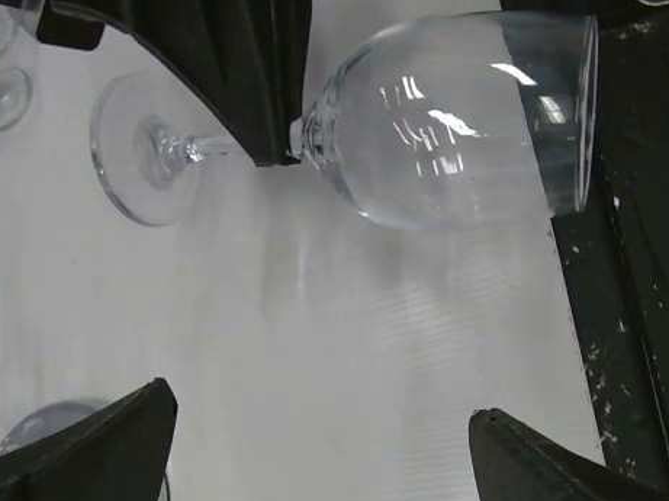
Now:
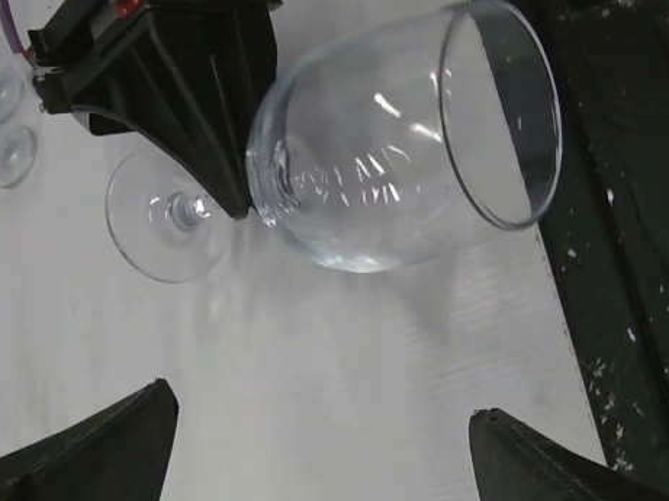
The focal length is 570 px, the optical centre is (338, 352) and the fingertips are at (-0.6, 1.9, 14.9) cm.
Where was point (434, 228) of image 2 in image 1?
[490, 204]
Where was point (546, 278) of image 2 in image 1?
[555, 269]
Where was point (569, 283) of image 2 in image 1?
[572, 276]
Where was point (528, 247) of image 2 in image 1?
[542, 240]
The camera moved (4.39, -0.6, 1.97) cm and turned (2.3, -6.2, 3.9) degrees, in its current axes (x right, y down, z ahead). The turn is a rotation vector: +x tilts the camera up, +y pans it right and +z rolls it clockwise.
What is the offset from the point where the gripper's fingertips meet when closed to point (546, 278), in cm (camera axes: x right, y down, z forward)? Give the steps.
In image 1: (555, 269)
Lens distortion: small
Corrected for the turn = (555, 269) rotated by (-2.3, 6.2, -3.9) degrees = (622, 271)
Shift in x = 622 - 546 = 76 px
Pixels from centre = 622 - 338 = 284 px
Depth = (focal length * move right - pixels from centre * move ahead) / shift = (570 * 4.39 - 284 * 1.97) / 76 = (2502.3 - 559.48) / 76 = 1942.82 / 76 = 25.6 cm
Right of the camera = (x - centre x) * depth / focal length = (546 - 338) * 25.6 / 570 = 9.3 cm
Down from the camera = (y - centre y) * depth / focal length = (278 - 352) * 25.6 / 570 = -3.3 cm
From the fingertips = (right, down, depth) - fingertips = (9.3, -3.3, 25.6) - (-0.6, 1.9, 14.9) = (9.9, -5.2, 10.7) cm
Between the fingers? no
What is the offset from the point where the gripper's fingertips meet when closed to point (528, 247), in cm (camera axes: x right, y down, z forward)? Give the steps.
In image 1: (542, 240)
Lens distortion: small
Corrected for the turn = (542, 240) rotated by (-2.3, 6.2, -3.9) degrees = (605, 243)
Shift in x = 605 - 528 = 77 px
Pixels from centre = 605 - 338 = 267 px
Depth = (focal length * move right - pixels from centre * move ahead) / shift = (570 * 4.39 - 267 * 1.97) / 77 = (2502.3 - 525.99) / 77 = 1976.31 / 77 = 25.7 cm
Right of the camera = (x - centre x) * depth / focal length = (528 - 338) * 25.7 / 570 = 8.6 cm
Down from the camera = (y - centre y) * depth / focal length = (247 - 352) * 25.7 / 570 = -4.7 cm
From the fingertips = (right, down, depth) - fingertips = (8.6, -4.7, 25.7) - (-0.6, 1.9, 14.9) = (9.2, -6.6, 10.8) cm
Between the fingers? no
